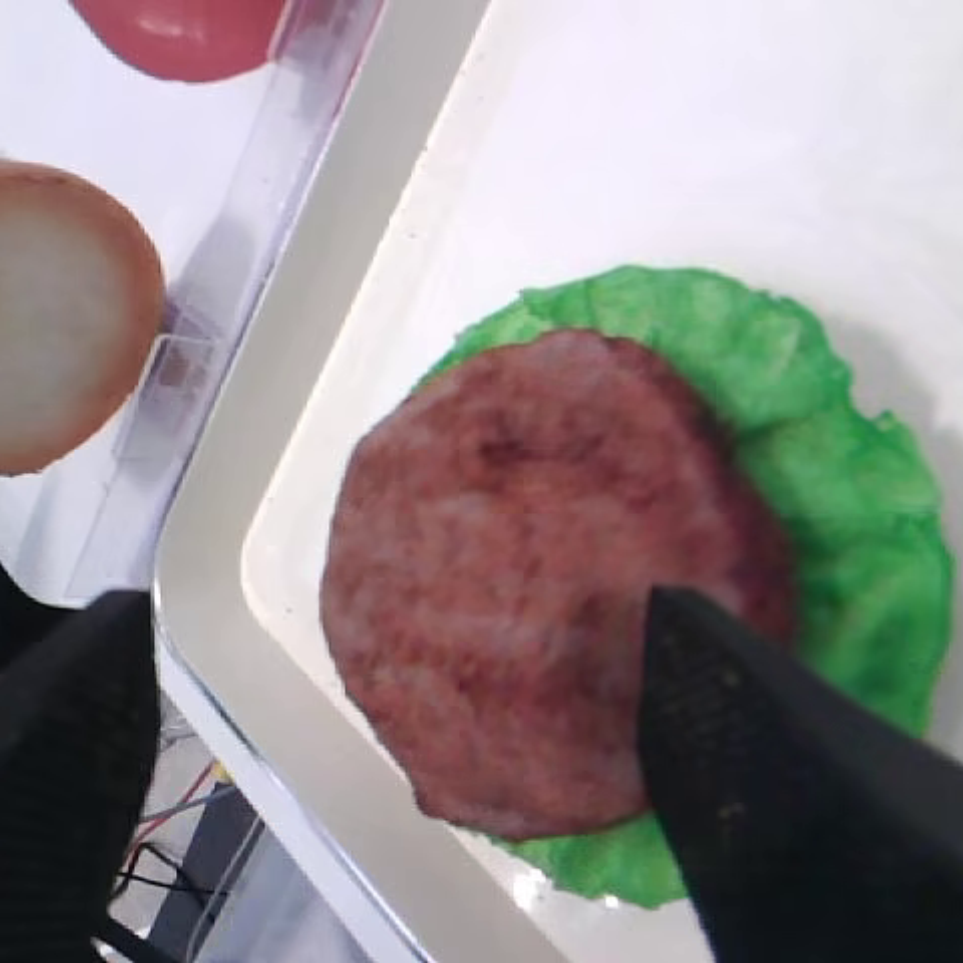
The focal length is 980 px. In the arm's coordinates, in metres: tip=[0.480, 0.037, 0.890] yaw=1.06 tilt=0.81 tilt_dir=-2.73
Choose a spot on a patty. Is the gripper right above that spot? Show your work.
Patty: at (534, 574)
Where the gripper would land: (592, 622)
Gap right in the image ≈ -0.011 m
Gap up in the image ≈ 0.007 m
Image right, in the arm's axes = (cos(yaw), sin(yaw)) = (cos(1.06), sin(1.06)) = (0.489, 0.872)
Image up, in the arm's axes = (-sin(yaw), cos(yaw)) = (-0.872, 0.489)
Move = gap right * image right + gap up * image up = -0.011 * (0.489, 0.872) + 0.007 * (-0.872, 0.489) = (-0.011, -0.006) m
Goal = tip + move = (0.480, 0.037) + (-0.011, -0.006) = (0.469, 0.031) m
Distance to move = sqrt((-0.011)^2 + (-0.006)^2) = 0.013 m
Lined up (within 0.02 m)? 0.013 < 0.02, so yes
